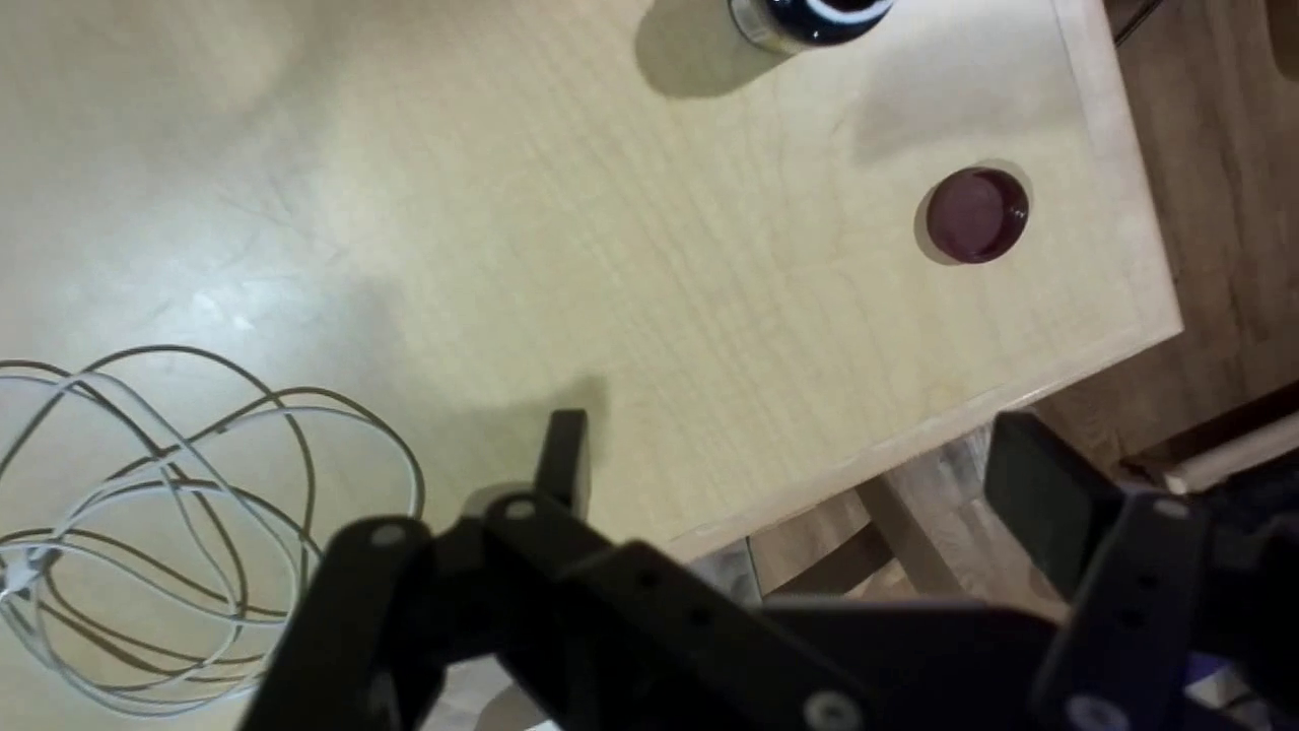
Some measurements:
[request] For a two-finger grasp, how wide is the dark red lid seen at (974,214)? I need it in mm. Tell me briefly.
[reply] The breadth of the dark red lid seen at (974,214) is about 44 mm.
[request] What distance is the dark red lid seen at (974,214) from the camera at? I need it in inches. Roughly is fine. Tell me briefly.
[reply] The camera is separated from the dark red lid seen at (974,214) by 13 in.
